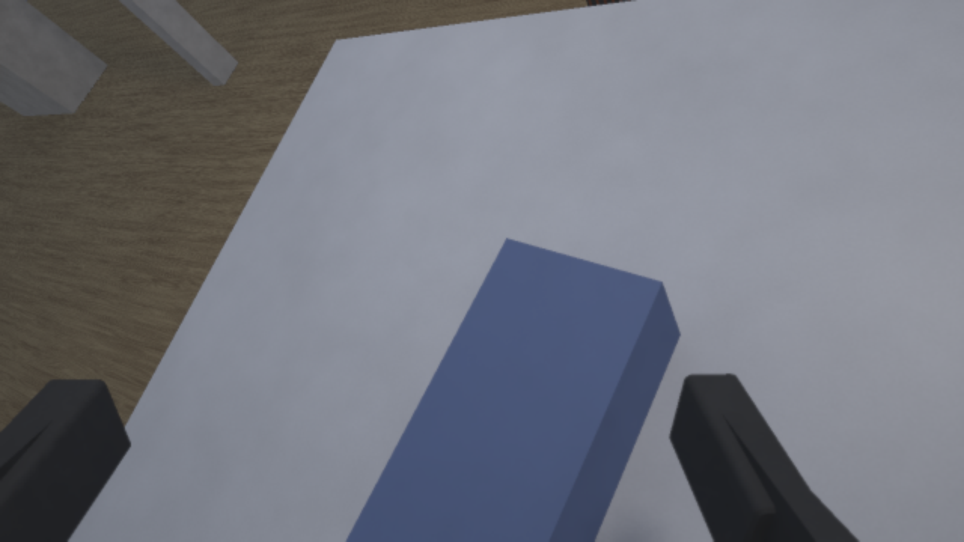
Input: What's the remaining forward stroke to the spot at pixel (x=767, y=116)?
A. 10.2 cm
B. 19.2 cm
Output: A
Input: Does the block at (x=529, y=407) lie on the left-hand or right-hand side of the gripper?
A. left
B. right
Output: B
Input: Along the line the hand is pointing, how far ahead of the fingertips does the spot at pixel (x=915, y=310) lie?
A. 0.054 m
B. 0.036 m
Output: B
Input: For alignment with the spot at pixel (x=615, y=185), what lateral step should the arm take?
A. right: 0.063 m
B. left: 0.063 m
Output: A
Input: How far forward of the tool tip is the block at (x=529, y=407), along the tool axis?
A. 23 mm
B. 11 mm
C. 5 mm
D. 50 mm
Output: A
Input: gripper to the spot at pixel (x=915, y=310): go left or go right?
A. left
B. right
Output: B
